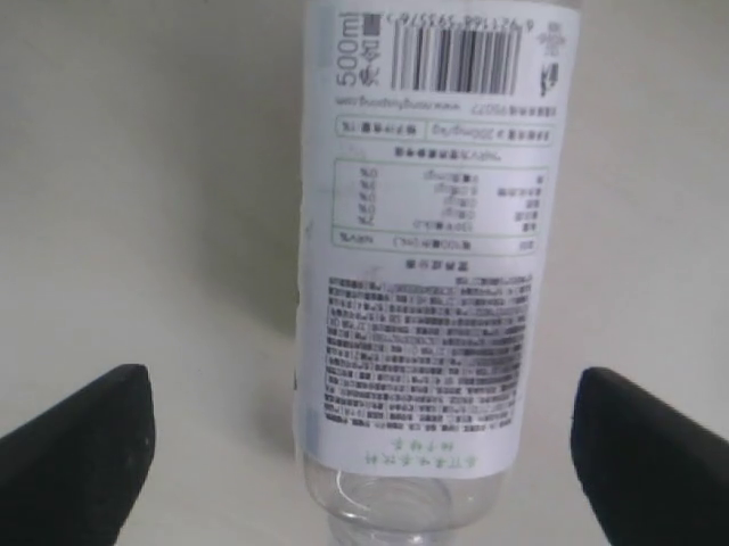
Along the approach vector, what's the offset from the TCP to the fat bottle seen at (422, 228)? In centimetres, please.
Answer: 1.2 centimetres
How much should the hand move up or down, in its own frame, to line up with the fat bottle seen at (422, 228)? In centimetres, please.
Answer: 3.6 centimetres up
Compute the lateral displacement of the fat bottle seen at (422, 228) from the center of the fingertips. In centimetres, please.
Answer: 1.1 centimetres right
